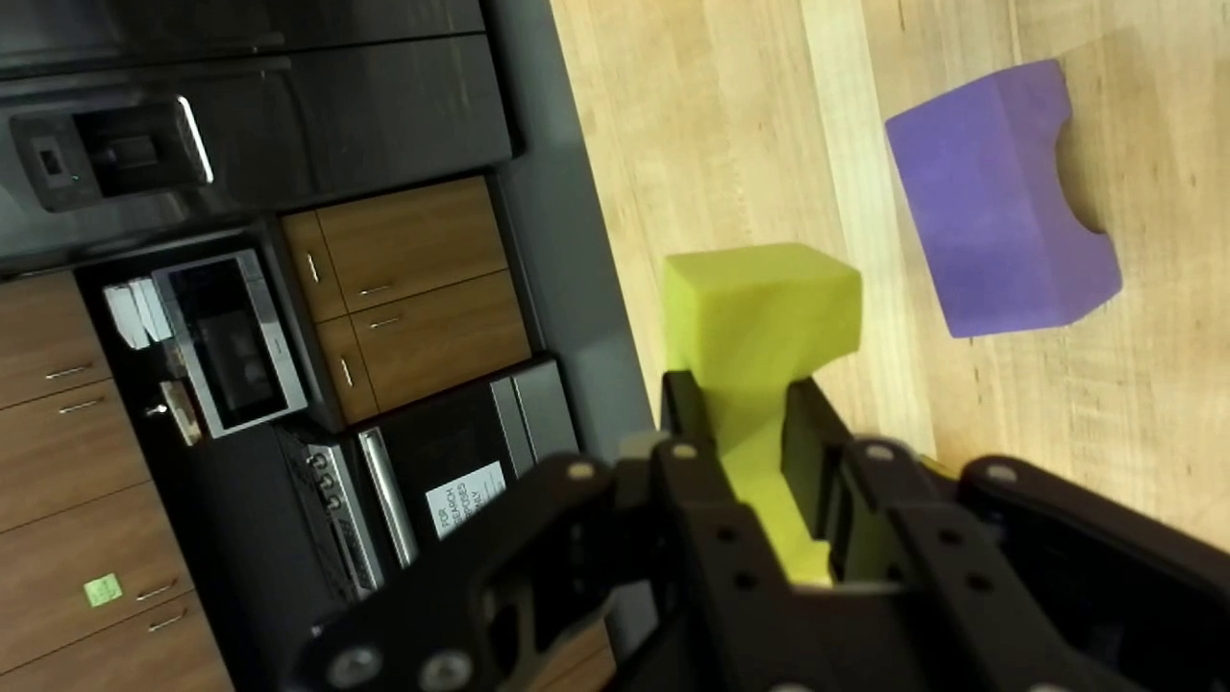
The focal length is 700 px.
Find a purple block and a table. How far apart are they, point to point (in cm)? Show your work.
Purple block: pixel (994, 207), depth ≈ 21.1 cm
Table: pixel (729, 114), depth ≈ 33.8 cm
Difference in the image plane ≈ 9.1 cm
Depth difference = 33.8 - 21.1 = 12.7 cm
Total distance = sqrt(difference in the image plane^2 + depth difference^2) = sqrt(9.1^2 + 12.7^2) = 15.6 cm
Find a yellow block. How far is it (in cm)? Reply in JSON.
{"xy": [770, 298], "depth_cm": 15.3}
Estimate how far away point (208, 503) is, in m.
2.465
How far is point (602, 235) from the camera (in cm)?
232.5
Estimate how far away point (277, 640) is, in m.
2.625
